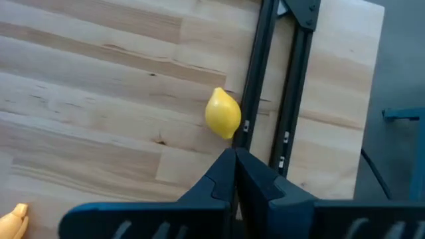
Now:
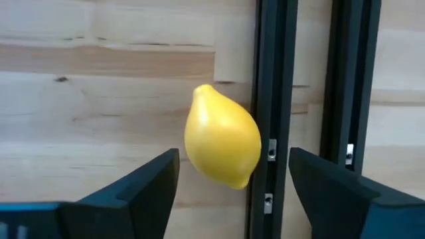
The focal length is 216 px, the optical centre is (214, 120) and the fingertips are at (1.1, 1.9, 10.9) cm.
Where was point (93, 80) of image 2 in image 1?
[166, 78]
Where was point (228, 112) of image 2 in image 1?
[227, 100]
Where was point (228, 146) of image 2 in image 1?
[225, 115]
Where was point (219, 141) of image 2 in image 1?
[221, 112]
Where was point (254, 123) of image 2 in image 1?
[238, 109]
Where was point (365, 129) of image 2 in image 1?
[295, 126]
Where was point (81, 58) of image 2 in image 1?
[163, 67]
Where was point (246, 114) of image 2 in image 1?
[236, 104]
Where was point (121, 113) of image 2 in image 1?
[177, 96]
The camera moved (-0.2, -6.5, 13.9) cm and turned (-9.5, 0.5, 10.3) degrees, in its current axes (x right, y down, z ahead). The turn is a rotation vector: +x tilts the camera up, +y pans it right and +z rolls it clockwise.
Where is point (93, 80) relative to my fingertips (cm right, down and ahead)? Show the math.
Match in image 1: (166, 78)
Lens distortion: small
With the camera's turn undone = (166, 78) rotated by (9.5, -0.5, -10.3) degrees = (151, 49)
Parallax in x = 151 - 93 = 58 px
Pixels from centre = 151 - 214 = -63 px
Depth = (focal length · move right - pixels from centre · move ahead) / parallax = (216 · (-0.2) - (-63) · 13.9) / 58 = (-43.2 - (-875.7)) / 58 = 832.5 / 58 = 14.4 cm
Right of the camera = (x - centre x) · depth / focal length = (93 - 214) · 14.4 / 216 = -8.1 cm
Down from the camera = (y - centre y) · depth / focal length = (80 - 120) · 14.4 / 216 = -2.7 cm
From the fingertips = (right, down, depth) - fingertips = (-8.1, -2.7, 14.4) - (1.1, 1.9, 10.9) = (-9.2, -4.6, 3.5) cm
Between the fingers? no
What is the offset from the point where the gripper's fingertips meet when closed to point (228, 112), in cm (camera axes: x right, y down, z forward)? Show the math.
Match in image 1: (227, 100)
Lens distortion: small
With the camera's turn undone = (227, 100) rotated by (9.5, -0.5, -10.3) degrees = (218, 61)
Parallax in y = 61 - 112 = -51 px
Pixels from centre = 61 - 120 = -59 px
Depth = (focal length · move down - pixels from centre · move ahead) / parallax = (216 · (-6.5) - (-59) · 13.9) / (-51) = (-1404 - (-820.1)) / (-51) = -583.9 / (-51) = 11.4 cm
Right of the camera = (x - centre x) · depth / focal length = (228 - 214) · 11.4 / 216 = 0.7 cm
Down from the camera = (y - centre y) · depth / focal length = (112 - 120) · 11.4 / 216 = -0.4 cm
From the fingertips = (right, down, depth) - fingertips = (0.7, -0.4, 11.4) - (1.1, 1.9, 10.9) = (-0.4, -2.3, 0.5) cm
Between the fingers? no
